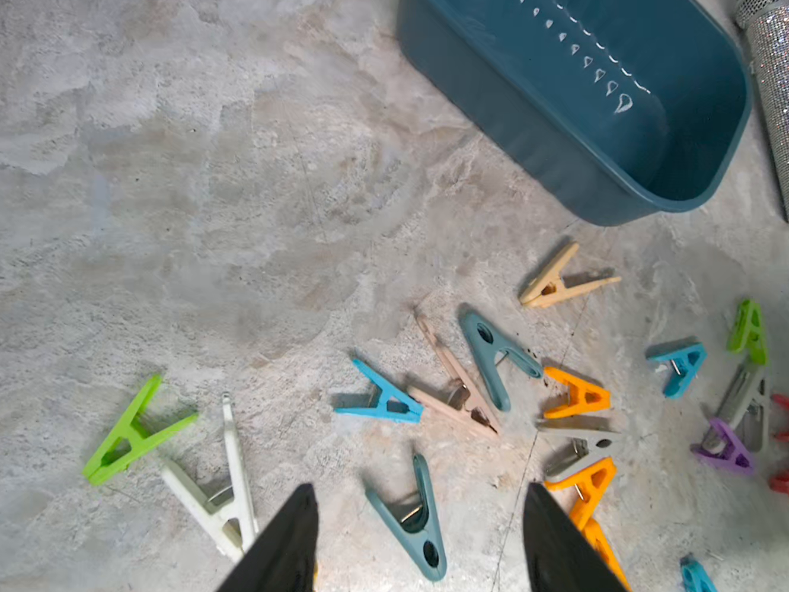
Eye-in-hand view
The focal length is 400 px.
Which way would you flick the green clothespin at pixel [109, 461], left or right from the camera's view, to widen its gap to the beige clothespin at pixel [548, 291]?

left

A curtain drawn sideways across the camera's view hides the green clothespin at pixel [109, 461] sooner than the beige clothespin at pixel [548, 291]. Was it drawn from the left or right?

left

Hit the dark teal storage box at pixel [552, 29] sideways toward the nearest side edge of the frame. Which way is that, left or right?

right

